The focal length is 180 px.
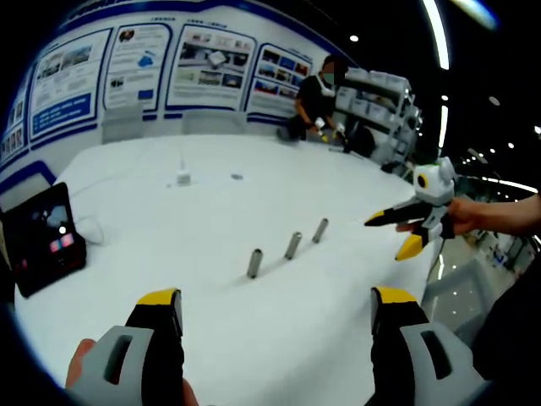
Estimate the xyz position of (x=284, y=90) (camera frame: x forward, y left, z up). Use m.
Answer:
(2.194, -0.160, 1.676)

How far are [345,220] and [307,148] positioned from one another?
83.7cm

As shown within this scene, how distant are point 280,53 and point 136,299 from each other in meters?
2.727

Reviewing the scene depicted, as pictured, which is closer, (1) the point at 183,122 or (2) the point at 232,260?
(2) the point at 232,260

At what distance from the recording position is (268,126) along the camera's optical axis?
243.6cm

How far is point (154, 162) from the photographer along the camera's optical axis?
507 millimetres

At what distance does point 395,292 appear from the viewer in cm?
8.0

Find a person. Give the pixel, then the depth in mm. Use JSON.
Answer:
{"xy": [314, 101], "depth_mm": 1330}

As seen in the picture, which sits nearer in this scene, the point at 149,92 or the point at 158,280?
the point at 158,280

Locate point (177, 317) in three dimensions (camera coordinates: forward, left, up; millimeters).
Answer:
(72, 51, -58)

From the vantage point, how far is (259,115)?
2.236 meters

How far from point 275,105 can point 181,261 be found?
2.546 metres

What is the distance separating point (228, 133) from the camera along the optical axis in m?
1.042

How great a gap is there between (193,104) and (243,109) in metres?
0.666

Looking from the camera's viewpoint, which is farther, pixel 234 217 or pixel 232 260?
pixel 234 217

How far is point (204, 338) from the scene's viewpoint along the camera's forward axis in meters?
0.162

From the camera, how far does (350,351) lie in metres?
0.174

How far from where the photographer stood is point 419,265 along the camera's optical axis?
36.5 centimetres
